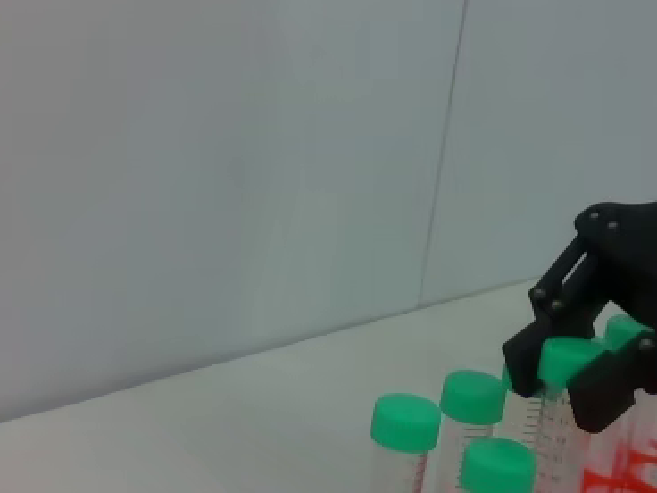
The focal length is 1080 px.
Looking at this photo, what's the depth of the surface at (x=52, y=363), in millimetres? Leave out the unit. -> 565
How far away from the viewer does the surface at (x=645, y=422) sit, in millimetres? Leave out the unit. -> 455
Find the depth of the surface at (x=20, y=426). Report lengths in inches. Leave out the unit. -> 21.2
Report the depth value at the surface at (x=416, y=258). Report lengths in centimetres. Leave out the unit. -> 76.2
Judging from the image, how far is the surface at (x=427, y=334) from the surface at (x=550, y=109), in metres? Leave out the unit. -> 0.213
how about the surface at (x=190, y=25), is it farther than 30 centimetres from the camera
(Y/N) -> Y
